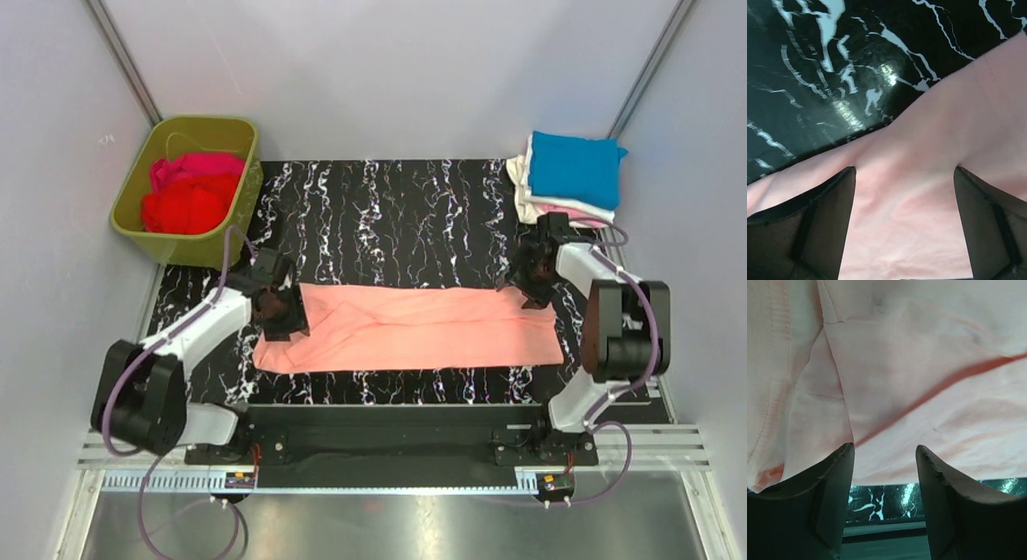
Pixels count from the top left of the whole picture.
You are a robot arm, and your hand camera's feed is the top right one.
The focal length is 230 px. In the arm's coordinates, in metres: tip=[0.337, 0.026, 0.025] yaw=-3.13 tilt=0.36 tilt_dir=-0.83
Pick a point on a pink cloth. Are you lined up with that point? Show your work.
Pink cloth: at (992, 128)
Spot straight below the gripper: (908, 161)
Gap right in the picture ≈ 0.050 m
Gap up in the picture ≈ 0.032 m
Picture right, in the arm's axes = (cos(yaw), sin(yaw)) = (cos(-3.13), sin(-3.13)) = (-1.000, -0.012)
Picture up, in the arm's axes = (-sin(yaw), cos(yaw)) = (0.012, -1.000)
Move = gap right · picture right + gap up · picture up = 0.050 · (-1.000, -0.012) + 0.032 · (0.012, -1.000) = (-0.050, -0.033) m
New position = tip + move = (0.337, 0.026) + (-0.050, -0.033) = (0.287, -0.007) m
Distance to move = √((-0.050)² + (-0.033)²) = 0.060 m
Lined up (within 0.02 m)? 0.060 ≥ 0.02, so no
